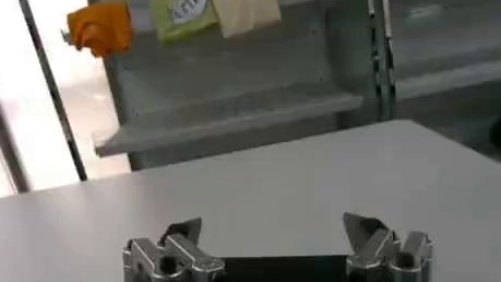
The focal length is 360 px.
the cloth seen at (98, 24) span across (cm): 19
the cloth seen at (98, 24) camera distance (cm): 107
